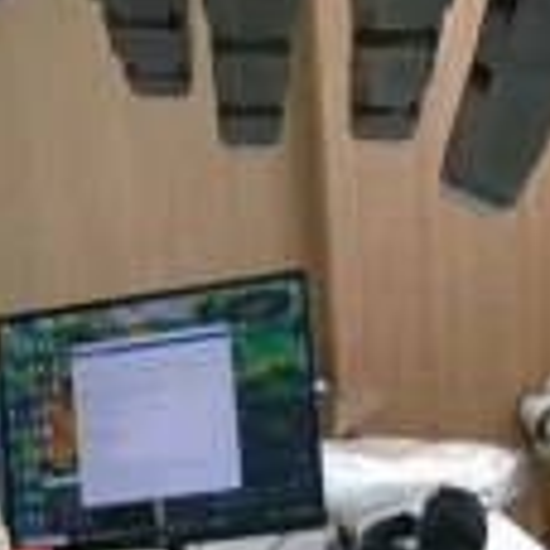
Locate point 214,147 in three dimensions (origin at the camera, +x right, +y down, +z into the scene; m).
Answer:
(-0.253, -0.389, 2.756)

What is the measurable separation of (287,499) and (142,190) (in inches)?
71.58

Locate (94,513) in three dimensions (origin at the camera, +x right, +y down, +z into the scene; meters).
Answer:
(-0.307, 0.305, 1.075)

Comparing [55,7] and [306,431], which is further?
[55,7]

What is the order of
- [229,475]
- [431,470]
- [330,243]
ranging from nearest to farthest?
[229,475]
[431,470]
[330,243]

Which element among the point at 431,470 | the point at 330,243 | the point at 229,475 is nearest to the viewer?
the point at 229,475

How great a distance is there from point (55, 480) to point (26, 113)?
1844 mm

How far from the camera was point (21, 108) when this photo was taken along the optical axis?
2639 millimetres

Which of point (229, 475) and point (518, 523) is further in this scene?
point (518, 523)

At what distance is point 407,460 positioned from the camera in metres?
1.205

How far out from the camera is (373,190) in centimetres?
265.0

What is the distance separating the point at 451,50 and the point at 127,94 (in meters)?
1.280

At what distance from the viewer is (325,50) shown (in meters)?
2.593

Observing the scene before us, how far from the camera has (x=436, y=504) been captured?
1.094 m

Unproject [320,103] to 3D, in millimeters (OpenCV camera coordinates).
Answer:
(167, -484, 2610)

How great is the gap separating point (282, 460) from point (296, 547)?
8.29 inches

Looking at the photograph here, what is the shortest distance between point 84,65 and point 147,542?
6.394 feet

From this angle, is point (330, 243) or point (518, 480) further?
point (330, 243)

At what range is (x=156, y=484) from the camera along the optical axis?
3.533 ft

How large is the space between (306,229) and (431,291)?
1.780 feet

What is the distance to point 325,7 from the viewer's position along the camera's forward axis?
2.593m

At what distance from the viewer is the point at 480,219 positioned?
2.749 m

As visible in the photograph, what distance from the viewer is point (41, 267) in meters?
2.665
